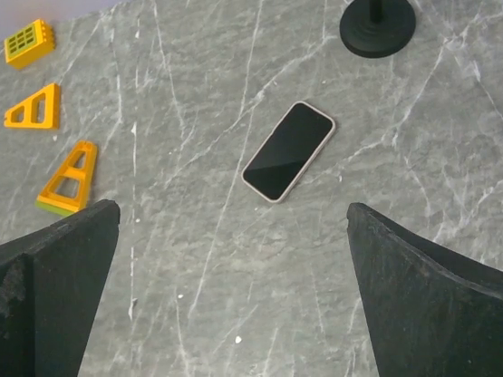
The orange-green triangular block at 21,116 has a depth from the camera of 79.4 cm.
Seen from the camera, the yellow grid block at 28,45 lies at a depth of 80.5 cm.
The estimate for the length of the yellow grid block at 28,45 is 11.3 cm.
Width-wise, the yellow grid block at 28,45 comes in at 7.3 cm.
